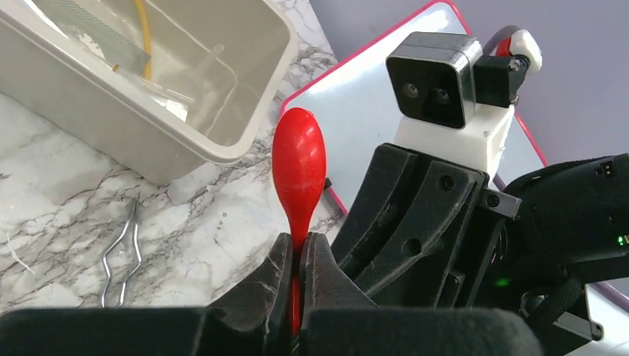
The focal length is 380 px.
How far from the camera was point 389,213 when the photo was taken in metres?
0.184

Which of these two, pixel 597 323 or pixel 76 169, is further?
pixel 76 169

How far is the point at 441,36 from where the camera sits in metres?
0.188

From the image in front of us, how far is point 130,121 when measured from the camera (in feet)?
0.997

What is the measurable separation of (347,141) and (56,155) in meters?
0.354

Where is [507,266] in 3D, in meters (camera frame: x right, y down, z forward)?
(0.122, 0.056, 0.232)

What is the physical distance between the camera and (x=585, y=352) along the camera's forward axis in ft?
0.819

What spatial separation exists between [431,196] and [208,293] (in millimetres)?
315

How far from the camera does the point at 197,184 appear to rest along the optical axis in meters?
0.447

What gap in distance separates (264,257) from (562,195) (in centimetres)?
34.5

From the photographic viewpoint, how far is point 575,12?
517mm

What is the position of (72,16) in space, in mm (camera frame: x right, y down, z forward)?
(-256, -171, 408)

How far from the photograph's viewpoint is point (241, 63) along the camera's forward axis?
0.475 m

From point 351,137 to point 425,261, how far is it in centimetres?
39.1

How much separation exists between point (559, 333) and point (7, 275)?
0.419 metres

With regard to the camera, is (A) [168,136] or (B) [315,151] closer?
(B) [315,151]

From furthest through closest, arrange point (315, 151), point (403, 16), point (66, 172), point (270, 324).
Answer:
point (403, 16) > point (66, 172) > point (315, 151) > point (270, 324)

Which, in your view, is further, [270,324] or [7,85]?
[7,85]

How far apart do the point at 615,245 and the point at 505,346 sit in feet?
0.712

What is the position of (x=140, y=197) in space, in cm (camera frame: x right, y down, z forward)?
(-18.3, 2.0, 39.7)

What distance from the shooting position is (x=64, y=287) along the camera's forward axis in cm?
32.6

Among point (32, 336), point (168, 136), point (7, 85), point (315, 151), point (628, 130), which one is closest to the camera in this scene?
point (32, 336)

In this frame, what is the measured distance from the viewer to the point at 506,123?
0.630 ft
